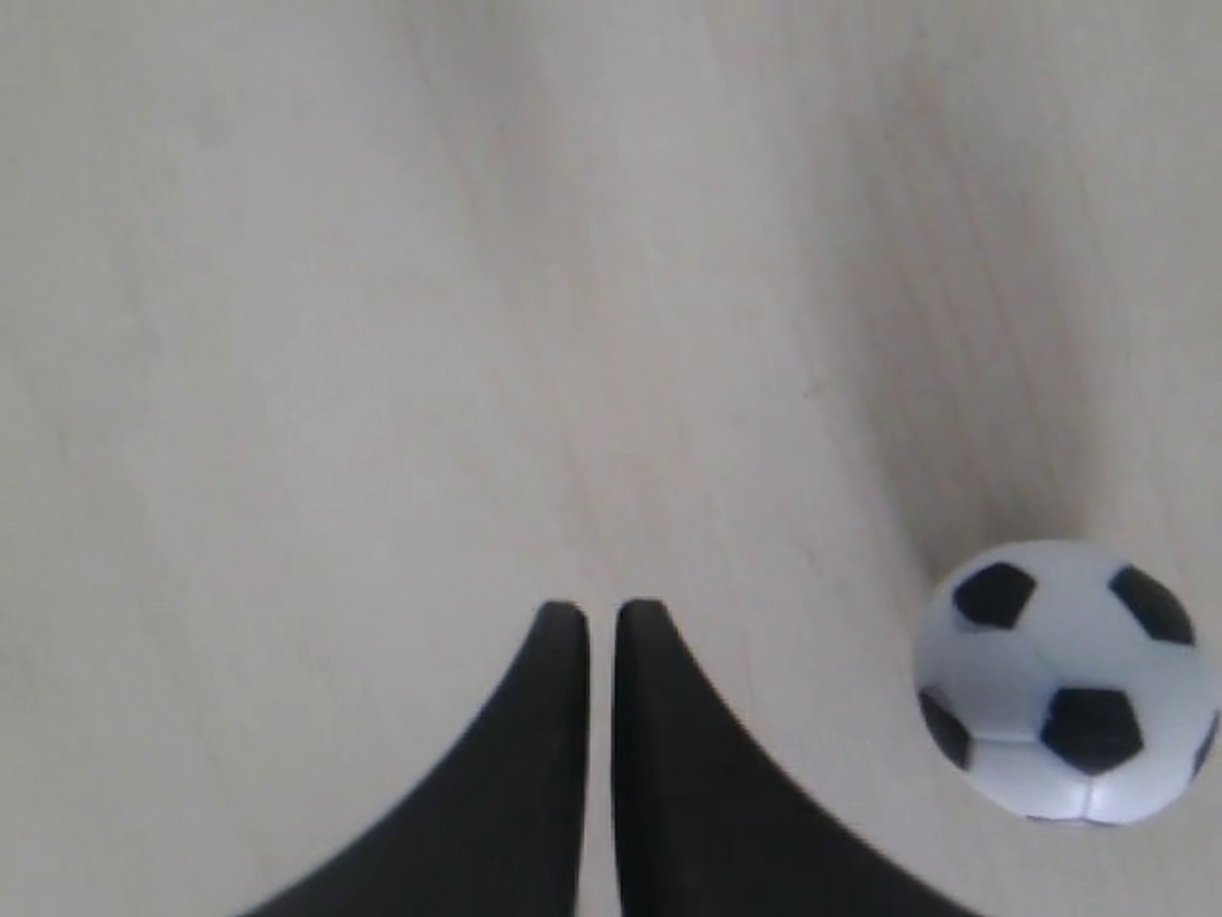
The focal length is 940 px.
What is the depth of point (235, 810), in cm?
16.6
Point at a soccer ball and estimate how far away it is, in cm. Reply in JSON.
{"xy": [1066, 696], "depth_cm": 10.3}
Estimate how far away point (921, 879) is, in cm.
14.0
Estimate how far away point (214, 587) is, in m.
0.16
